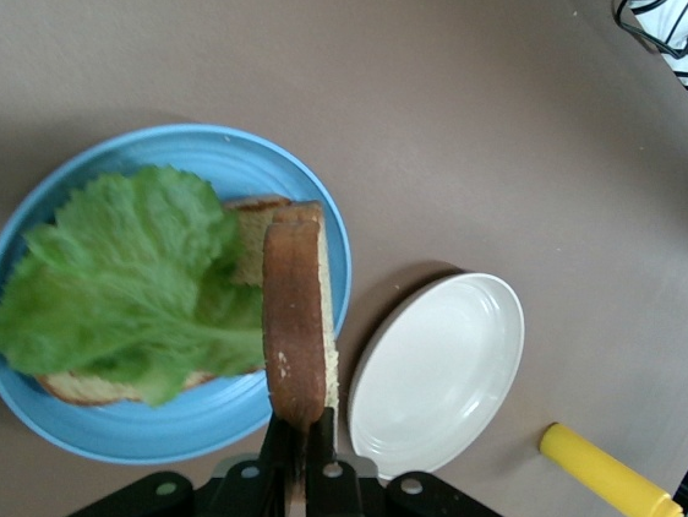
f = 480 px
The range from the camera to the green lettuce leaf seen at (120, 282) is 21.6 cm.
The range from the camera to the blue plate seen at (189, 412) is 29.5 cm.
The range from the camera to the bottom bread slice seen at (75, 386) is 24.1 cm.
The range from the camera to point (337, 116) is 30.0 cm.
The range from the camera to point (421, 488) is 10.8 cm.
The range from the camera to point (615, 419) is 74.4 cm.
